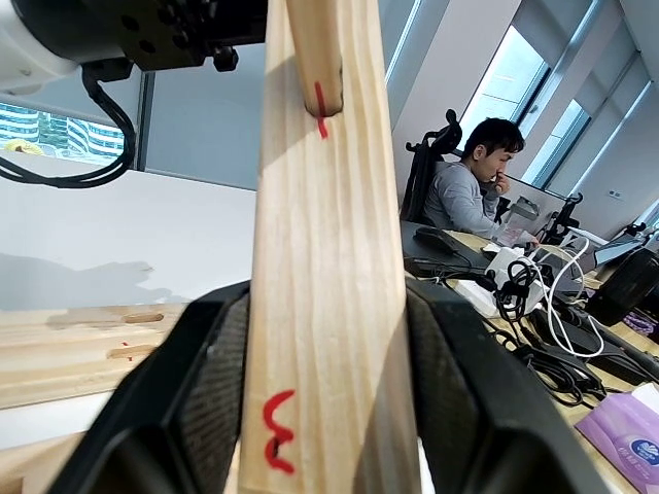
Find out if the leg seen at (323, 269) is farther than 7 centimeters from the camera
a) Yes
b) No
a
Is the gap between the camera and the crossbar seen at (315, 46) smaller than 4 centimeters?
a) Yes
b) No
b
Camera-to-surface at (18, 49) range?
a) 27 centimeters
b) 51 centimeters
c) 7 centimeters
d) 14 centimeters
d
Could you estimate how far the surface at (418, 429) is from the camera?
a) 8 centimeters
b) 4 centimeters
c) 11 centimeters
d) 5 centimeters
a
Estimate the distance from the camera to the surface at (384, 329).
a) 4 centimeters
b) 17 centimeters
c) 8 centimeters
c
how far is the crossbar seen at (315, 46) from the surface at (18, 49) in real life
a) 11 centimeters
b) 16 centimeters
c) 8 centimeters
b
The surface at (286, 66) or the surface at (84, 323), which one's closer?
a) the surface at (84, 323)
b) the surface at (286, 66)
b
